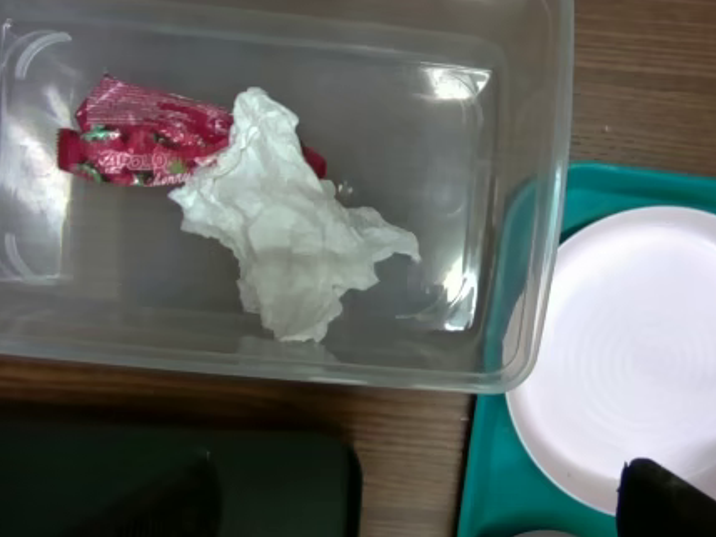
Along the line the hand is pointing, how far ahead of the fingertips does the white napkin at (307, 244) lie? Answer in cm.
It's 19.4 cm.
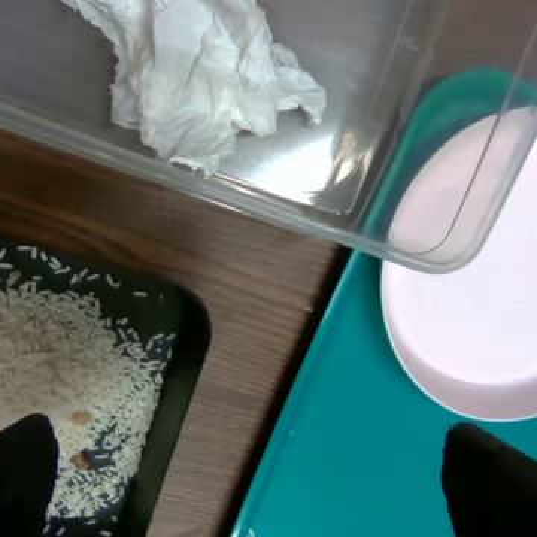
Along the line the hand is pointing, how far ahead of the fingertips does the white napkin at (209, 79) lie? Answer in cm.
It's 15.5 cm.
